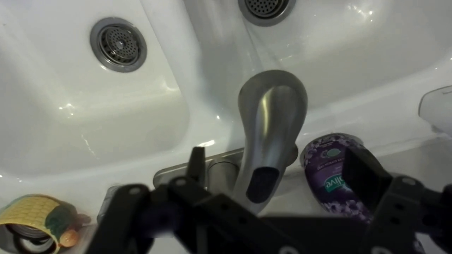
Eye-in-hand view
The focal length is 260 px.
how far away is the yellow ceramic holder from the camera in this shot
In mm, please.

466 millimetres.

